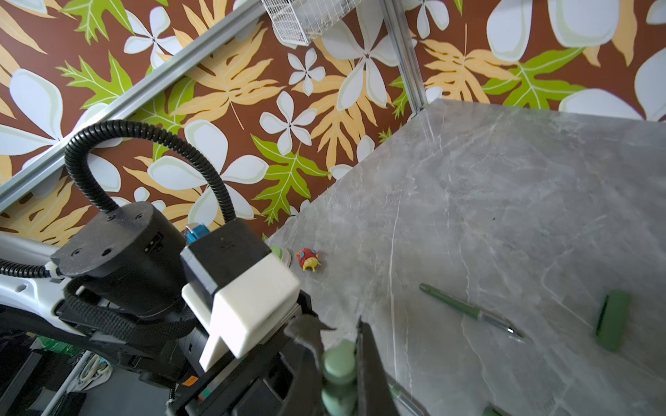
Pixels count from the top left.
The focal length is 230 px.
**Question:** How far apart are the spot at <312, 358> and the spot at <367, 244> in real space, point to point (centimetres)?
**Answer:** 39.1 cm

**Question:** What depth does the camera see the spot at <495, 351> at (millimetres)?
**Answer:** 263 mm

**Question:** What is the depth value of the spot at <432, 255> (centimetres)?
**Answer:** 37.5 cm

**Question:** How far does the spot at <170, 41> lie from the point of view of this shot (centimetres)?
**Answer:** 46.0 cm

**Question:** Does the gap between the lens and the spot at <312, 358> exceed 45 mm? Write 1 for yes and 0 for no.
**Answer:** 1

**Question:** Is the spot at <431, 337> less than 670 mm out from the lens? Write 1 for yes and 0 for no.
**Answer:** 1

